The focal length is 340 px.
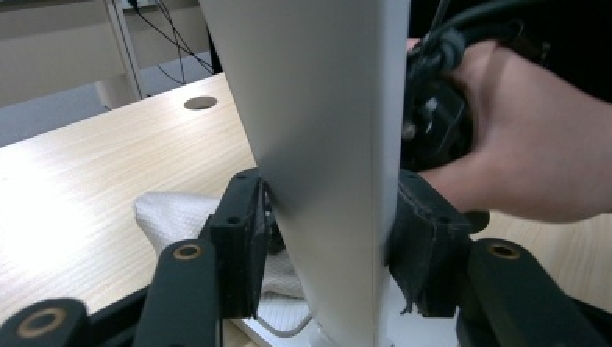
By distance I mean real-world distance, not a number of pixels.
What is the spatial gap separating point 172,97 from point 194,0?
138.3 cm

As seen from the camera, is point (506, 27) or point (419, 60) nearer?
point (419, 60)

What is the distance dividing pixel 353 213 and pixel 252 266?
0.026m

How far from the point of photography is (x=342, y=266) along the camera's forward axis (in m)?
0.094

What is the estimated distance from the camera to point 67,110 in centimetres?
198.3

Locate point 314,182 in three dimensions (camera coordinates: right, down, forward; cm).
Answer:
(0.2, 0.2, 7.8)

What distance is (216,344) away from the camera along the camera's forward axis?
0.158 ft

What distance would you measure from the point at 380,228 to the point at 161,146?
1.243 ft

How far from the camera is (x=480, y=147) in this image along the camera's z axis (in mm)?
141

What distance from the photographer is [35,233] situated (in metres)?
0.283

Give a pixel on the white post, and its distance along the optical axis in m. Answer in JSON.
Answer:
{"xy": [317, 139], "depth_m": 0.069}

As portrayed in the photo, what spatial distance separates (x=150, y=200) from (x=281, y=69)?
0.580ft

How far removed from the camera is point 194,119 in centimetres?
45.8

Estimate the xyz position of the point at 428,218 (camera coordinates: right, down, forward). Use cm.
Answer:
(2.6, 1.0, 7.3)

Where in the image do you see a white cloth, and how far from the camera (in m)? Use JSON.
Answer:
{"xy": [177, 218], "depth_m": 0.199}

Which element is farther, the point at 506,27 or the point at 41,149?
the point at 41,149

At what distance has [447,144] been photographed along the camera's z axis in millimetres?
144

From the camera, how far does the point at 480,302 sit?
0.064m

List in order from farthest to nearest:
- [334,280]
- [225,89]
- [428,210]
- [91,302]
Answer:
1. [225,89]
2. [91,302]
3. [334,280]
4. [428,210]
